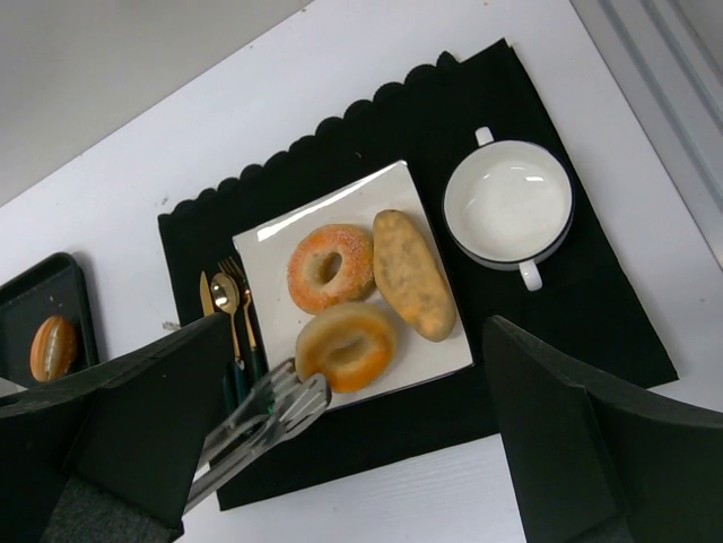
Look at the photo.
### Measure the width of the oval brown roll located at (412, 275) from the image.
0.058 m.

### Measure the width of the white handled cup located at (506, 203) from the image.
0.107 m.

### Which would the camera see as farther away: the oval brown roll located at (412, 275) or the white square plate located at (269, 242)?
The white square plate.

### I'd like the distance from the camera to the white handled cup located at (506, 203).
0.402 m.

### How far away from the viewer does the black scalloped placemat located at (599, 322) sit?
0.370 m.

